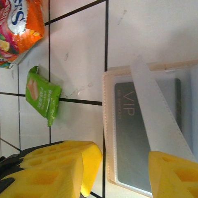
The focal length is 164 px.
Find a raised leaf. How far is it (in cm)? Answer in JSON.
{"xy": [156, 119], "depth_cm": 11.7}
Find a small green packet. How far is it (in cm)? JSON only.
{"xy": [43, 95], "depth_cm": 20.1}
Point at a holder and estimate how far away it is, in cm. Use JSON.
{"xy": [108, 124], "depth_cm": 15.3}
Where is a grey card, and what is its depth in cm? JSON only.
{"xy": [134, 140], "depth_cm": 13.2}
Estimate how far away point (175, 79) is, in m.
0.110
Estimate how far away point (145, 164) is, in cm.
12.7
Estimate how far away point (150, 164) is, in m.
0.089
